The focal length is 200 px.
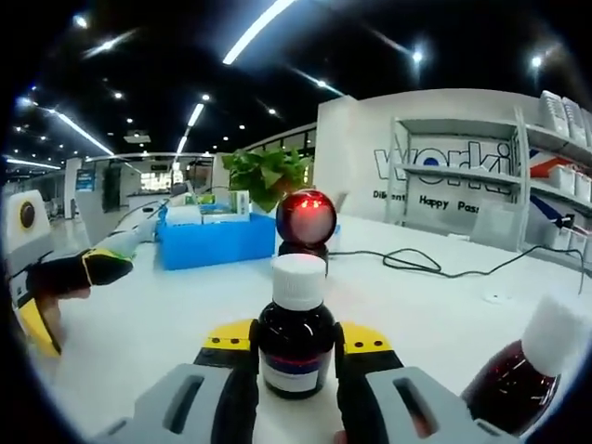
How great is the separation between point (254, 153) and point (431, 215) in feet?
7.440

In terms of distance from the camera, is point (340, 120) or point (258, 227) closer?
point (258, 227)

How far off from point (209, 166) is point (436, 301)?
21.511 ft

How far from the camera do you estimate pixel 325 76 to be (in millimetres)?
2392

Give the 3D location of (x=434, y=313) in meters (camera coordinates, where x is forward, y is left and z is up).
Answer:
(0.188, -0.178, -0.117)

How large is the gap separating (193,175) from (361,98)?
5.143 m

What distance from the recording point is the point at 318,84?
265.2cm

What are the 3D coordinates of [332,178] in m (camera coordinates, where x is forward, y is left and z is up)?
(3.128, -0.587, 0.707)

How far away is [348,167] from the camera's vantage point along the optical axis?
287.6cm

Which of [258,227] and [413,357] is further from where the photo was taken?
[258,227]

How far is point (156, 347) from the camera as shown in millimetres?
120

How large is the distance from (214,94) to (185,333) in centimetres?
407.2

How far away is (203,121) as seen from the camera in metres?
4.151

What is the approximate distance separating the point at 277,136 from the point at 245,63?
10.208 ft

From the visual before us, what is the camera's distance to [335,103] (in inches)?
115.45

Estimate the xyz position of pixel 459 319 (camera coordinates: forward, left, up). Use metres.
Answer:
(0.162, -0.207, -0.122)

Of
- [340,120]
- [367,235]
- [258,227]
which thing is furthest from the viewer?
[340,120]

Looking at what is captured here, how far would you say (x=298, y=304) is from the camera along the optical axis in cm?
9.0

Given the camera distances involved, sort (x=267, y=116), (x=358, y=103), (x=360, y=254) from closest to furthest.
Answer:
(x=360, y=254)
(x=358, y=103)
(x=267, y=116)

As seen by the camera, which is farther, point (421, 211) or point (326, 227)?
point (421, 211)

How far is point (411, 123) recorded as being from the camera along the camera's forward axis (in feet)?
5.703

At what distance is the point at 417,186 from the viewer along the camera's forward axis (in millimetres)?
2125

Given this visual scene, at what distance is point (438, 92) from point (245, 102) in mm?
3453
